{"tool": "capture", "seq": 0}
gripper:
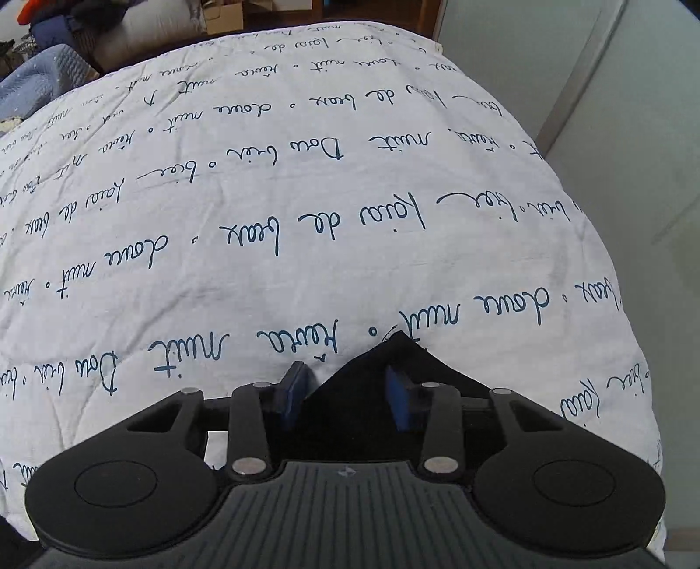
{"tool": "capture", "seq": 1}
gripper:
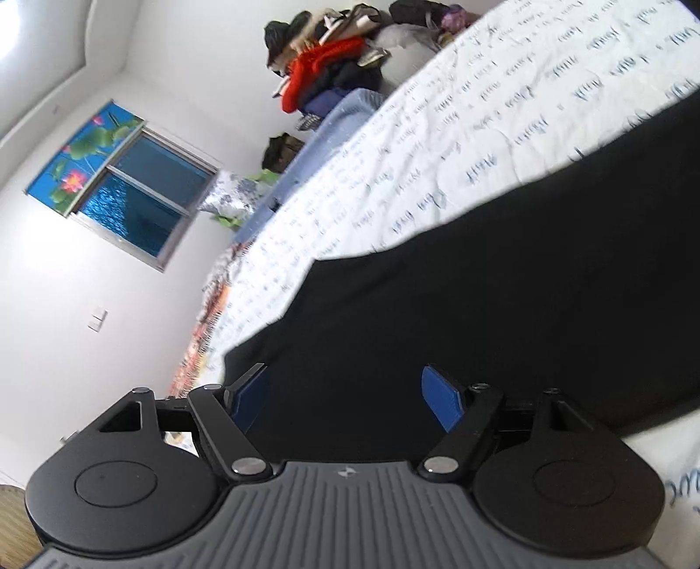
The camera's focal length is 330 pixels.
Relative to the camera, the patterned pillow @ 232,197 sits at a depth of 94 inches.
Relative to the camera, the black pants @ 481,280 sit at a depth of 7 inches.
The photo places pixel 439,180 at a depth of 12 inches.
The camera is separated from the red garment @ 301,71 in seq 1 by 61 inches.
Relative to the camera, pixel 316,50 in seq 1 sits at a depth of 60 inches.
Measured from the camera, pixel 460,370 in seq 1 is 7 inches away.
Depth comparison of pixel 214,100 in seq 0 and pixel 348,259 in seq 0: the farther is pixel 214,100 in seq 0.
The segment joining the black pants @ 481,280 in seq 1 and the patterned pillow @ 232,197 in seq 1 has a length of 100 inches.
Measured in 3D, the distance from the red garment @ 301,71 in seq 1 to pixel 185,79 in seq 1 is 64 inches.
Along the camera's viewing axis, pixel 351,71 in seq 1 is 61 inches out.
